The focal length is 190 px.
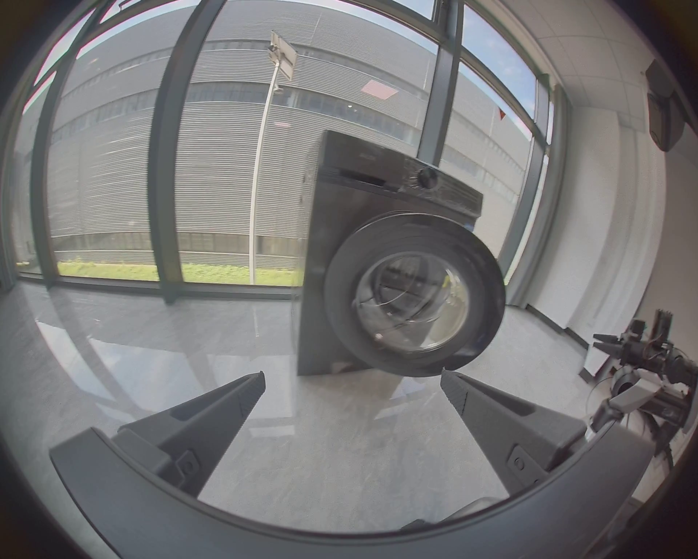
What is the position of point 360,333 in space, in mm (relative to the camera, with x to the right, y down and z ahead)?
(38, 166, 565)

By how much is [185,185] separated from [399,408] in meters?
1.474

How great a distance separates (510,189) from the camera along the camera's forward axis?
1398mm

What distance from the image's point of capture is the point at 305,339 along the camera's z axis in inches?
23.65

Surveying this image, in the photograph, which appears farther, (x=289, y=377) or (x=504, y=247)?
(x=504, y=247)

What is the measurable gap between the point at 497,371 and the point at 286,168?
167.6 centimetres

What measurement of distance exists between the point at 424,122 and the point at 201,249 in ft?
5.186

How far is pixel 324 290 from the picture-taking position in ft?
1.665

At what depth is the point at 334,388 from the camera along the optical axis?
0.692 metres

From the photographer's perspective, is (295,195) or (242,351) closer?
(242,351)

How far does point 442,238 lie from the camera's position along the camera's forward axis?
38.3 centimetres

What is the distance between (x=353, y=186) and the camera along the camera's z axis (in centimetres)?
41.9

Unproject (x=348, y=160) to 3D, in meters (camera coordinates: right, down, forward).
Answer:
(-0.001, -0.267, 0.382)

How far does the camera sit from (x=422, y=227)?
1.252 feet

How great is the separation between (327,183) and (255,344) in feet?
2.487

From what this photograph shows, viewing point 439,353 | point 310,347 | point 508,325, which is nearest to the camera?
point 439,353

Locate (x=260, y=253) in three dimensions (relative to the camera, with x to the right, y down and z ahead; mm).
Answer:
(-521, -153, 1055)

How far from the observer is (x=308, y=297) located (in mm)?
529

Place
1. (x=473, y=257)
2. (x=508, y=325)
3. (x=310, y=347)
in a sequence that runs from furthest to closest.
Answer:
(x=508, y=325) → (x=310, y=347) → (x=473, y=257)

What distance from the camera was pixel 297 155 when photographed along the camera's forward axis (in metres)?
0.864

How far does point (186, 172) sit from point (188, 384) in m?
1.006

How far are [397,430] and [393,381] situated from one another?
229 mm

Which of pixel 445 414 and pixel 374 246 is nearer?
pixel 374 246
